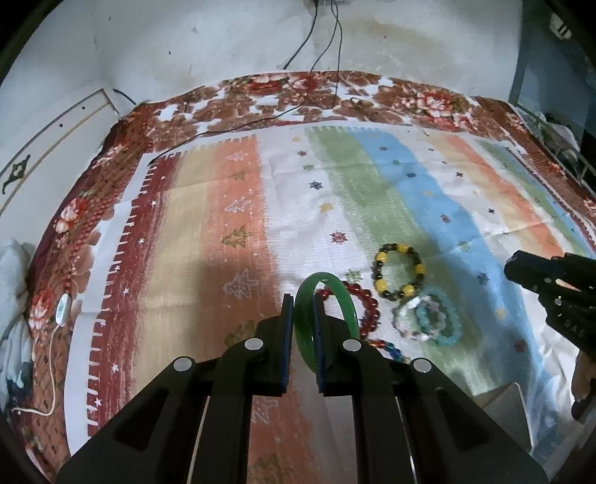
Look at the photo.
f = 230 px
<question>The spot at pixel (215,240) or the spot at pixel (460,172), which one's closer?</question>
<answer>The spot at pixel (215,240)</answer>
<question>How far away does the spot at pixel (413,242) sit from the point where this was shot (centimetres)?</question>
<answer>29.7 cm</answer>
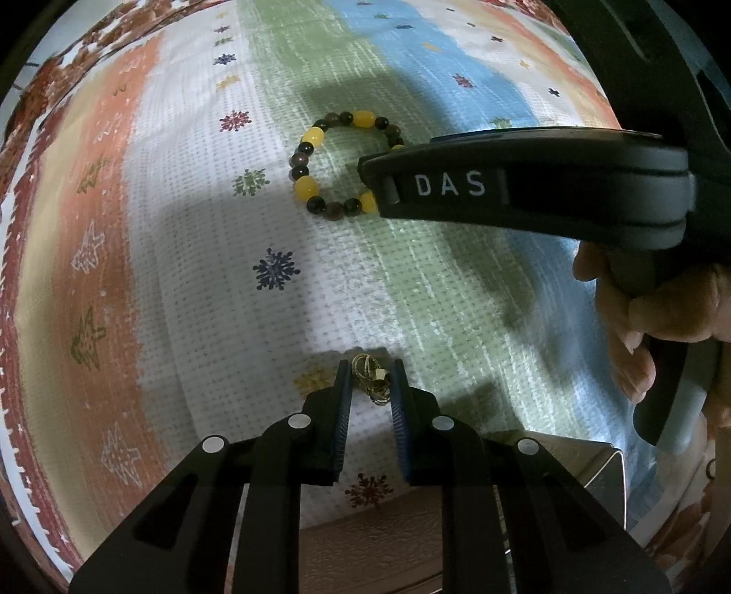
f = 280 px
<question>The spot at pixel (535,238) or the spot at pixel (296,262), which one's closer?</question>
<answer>The spot at pixel (296,262)</answer>
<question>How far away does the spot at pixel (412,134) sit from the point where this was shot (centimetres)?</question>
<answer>16.1 cm</answer>
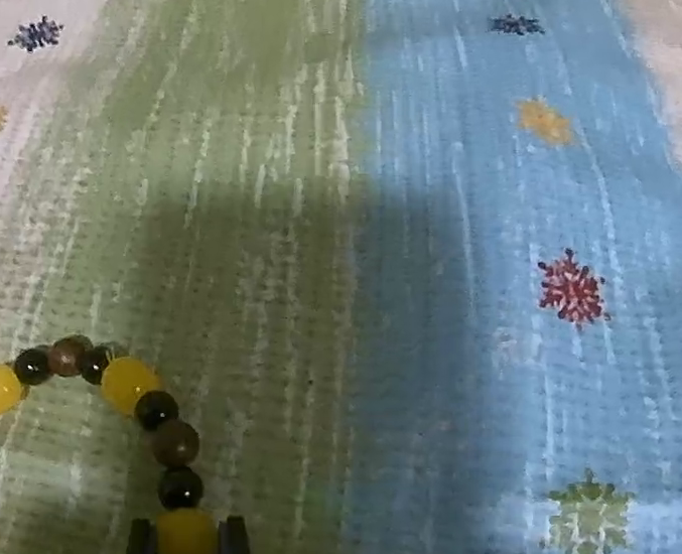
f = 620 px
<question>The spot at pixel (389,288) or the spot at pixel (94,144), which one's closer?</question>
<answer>The spot at pixel (389,288)</answer>
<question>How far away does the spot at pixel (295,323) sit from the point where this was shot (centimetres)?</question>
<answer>15.3 cm</answer>
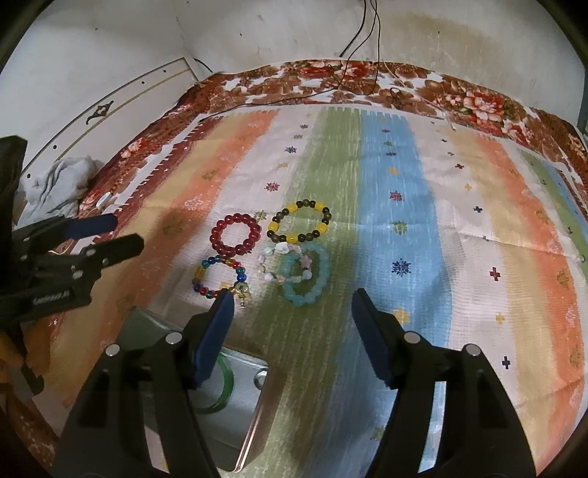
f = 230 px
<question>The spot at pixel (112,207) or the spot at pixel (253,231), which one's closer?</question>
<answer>The spot at pixel (253,231)</answer>
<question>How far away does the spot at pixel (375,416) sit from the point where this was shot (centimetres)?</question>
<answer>13.9 cm</answer>
